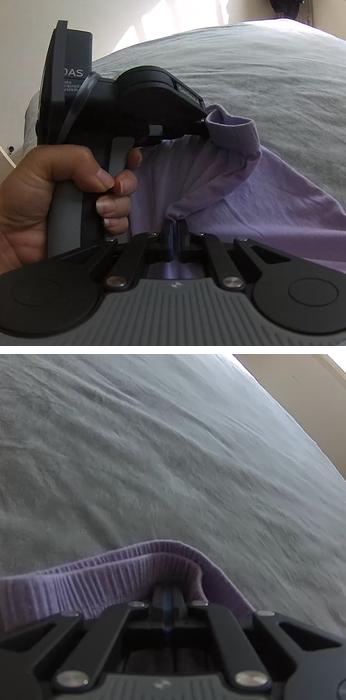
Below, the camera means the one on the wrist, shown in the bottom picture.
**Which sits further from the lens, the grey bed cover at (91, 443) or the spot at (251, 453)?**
the spot at (251, 453)

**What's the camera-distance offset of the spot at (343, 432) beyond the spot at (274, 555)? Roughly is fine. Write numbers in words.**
sixty-nine inches

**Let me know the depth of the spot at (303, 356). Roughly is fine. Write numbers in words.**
seventy-seven inches

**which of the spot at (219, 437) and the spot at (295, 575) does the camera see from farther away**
the spot at (219, 437)

